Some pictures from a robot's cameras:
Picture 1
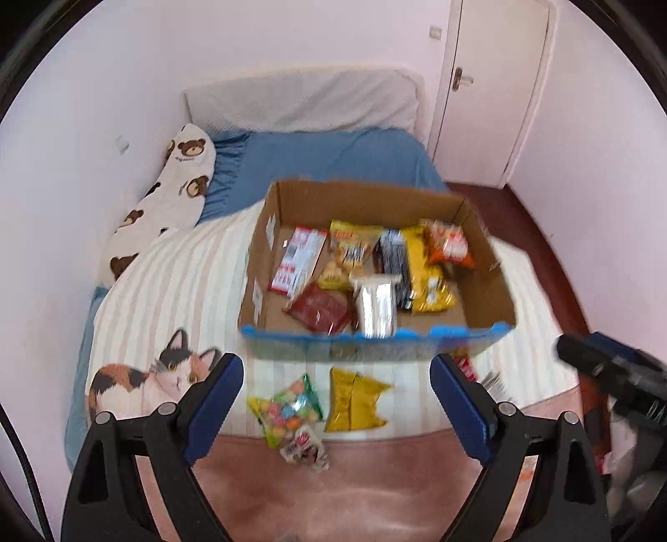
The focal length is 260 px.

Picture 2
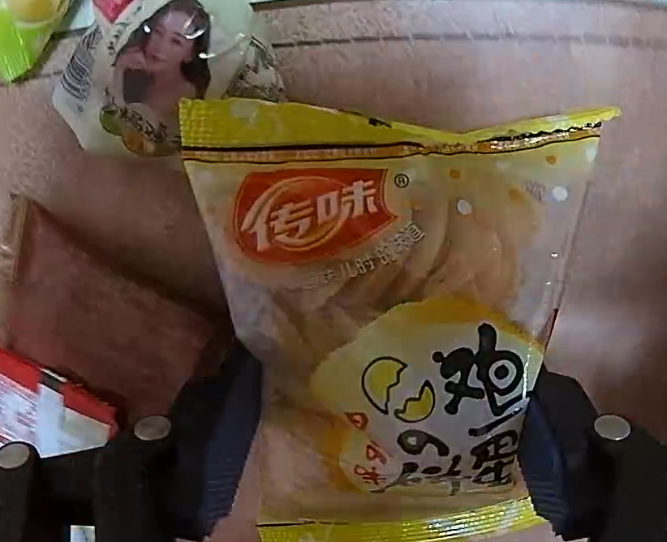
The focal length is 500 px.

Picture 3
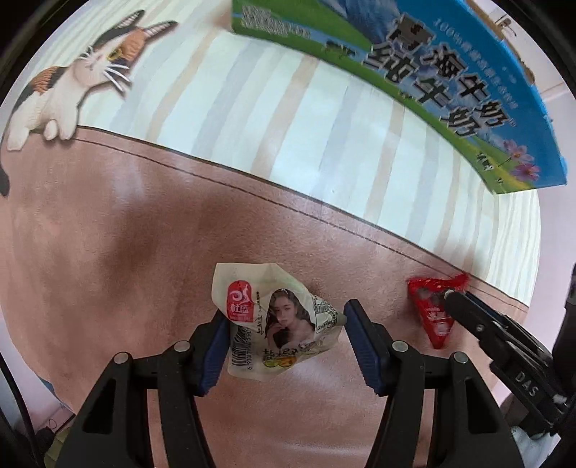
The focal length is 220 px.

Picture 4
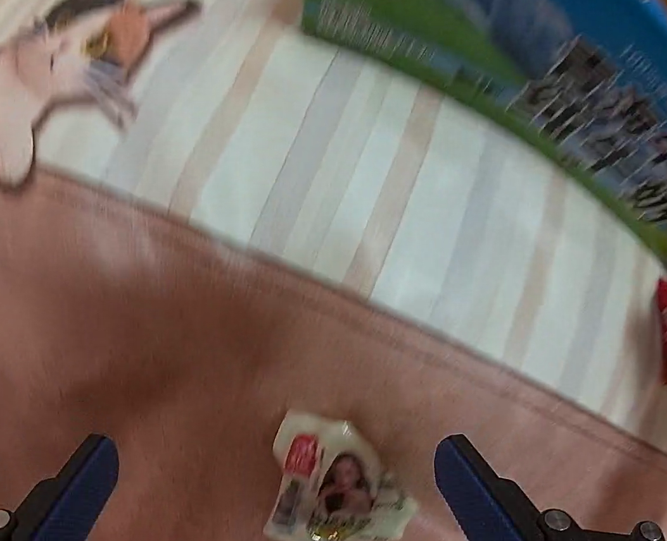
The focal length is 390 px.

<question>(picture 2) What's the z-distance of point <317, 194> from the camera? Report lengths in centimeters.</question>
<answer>approximately 7.7cm</answer>
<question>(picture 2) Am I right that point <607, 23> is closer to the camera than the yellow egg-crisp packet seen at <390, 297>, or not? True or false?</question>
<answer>false</answer>
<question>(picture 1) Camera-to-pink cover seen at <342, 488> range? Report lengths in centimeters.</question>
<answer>approximately 26.2cm</answer>
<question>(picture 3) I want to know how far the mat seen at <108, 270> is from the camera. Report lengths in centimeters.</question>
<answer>approximately 12.2cm</answer>
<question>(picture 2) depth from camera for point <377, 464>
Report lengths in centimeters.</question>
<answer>approximately 9.3cm</answer>
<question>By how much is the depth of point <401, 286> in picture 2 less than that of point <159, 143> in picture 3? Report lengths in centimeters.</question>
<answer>3.8cm</answer>
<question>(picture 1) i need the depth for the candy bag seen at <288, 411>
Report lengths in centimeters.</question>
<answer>approximately 30.1cm</answer>
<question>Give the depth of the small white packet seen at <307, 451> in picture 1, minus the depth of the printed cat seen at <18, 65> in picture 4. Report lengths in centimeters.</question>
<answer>12.2cm</answer>
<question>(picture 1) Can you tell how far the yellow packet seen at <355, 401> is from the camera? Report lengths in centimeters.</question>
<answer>approximately 29.6cm</answer>
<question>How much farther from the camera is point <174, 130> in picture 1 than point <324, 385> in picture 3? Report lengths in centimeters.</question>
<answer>96.1cm</answer>
